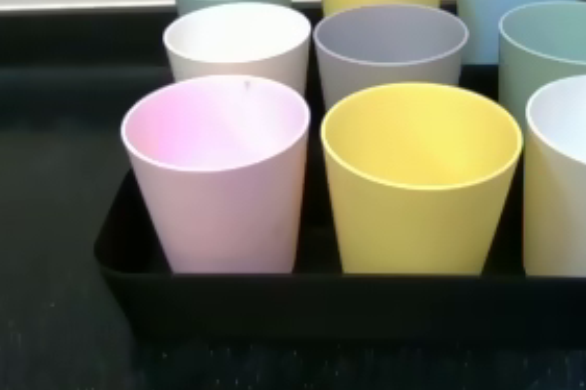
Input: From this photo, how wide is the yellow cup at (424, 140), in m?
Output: Something like 0.065m.
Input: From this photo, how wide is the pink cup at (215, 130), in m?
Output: Something like 0.065m.
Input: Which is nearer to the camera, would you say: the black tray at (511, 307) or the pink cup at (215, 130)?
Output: The black tray is the nearer one.
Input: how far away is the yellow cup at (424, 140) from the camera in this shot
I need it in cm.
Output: Estimated at 29.8cm.
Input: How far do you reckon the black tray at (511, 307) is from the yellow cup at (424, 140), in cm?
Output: Somewhere around 7.9cm.
